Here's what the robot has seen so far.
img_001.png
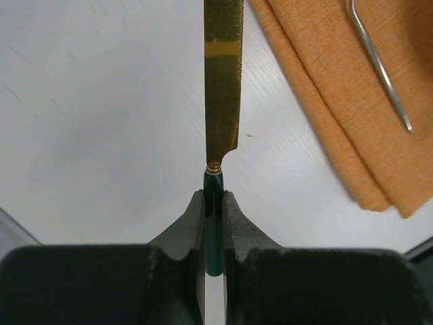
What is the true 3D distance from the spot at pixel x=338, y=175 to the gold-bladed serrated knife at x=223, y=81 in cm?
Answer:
26.3 cm
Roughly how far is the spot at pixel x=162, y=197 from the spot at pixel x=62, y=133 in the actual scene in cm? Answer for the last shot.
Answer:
13.7 cm
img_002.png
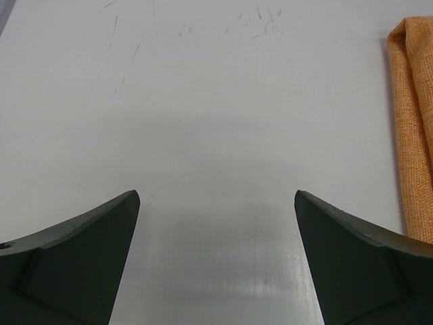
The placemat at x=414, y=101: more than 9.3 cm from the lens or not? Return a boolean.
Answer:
true
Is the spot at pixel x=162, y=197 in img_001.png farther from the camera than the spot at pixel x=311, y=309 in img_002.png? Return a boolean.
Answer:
true
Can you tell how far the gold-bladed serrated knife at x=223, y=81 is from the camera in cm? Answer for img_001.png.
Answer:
11.2 cm
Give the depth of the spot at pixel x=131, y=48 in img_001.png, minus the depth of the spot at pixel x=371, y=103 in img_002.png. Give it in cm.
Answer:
5.5 cm
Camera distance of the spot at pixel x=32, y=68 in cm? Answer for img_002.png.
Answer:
25.6 cm
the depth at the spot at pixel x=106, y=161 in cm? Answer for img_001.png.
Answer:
31.3 cm
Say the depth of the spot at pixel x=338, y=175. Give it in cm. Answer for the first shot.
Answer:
32.6 cm
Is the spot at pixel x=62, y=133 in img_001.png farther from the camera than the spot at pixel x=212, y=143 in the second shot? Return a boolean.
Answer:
true
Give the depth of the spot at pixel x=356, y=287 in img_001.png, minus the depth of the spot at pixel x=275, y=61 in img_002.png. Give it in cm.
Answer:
-21.1 cm
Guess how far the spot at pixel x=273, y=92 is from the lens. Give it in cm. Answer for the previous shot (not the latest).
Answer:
29.4 cm
